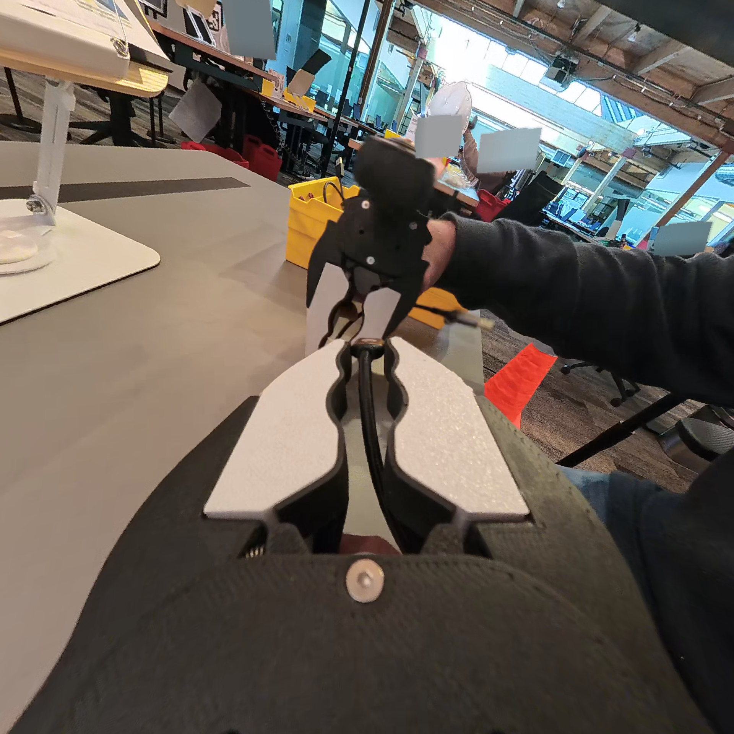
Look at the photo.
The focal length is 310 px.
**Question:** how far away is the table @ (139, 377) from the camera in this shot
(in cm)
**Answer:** about 24 cm

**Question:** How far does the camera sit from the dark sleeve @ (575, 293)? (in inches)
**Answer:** about 12 in

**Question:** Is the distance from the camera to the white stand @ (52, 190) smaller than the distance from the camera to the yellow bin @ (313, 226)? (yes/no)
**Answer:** yes

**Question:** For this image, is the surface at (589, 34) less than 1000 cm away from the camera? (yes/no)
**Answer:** yes

